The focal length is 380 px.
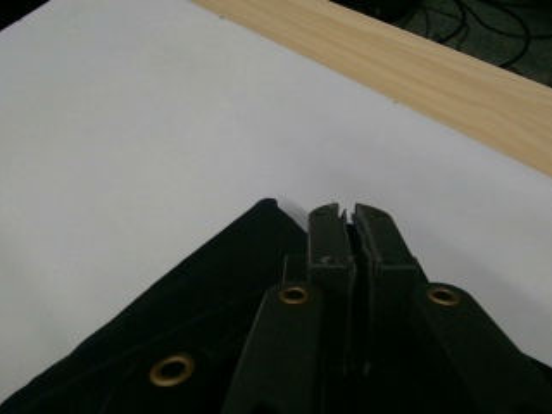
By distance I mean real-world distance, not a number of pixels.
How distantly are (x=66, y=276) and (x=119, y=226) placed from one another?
0.147ft

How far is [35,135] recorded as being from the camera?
0.334 metres

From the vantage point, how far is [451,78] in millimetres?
305

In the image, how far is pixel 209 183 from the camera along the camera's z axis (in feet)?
0.887

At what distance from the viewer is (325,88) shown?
0.967 feet

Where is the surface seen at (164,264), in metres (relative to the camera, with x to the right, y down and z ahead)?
(-0.069, 0.037, 0.244)

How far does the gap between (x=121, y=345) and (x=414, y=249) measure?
17.7 cm

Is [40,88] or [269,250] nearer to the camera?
[269,250]

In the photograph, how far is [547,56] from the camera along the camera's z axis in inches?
45.17

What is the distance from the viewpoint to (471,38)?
125.5cm

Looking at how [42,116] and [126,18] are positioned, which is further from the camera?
[126,18]

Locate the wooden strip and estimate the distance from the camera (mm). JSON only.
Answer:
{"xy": [495, 95], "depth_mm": 288}

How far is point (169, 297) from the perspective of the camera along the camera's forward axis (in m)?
0.228

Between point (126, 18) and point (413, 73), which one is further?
point (126, 18)

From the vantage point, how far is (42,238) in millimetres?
276

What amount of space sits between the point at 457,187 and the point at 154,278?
0.200 meters

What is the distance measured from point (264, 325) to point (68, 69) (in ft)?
1.306

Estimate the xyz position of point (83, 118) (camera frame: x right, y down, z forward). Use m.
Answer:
(-0.162, -0.076, 0.333)
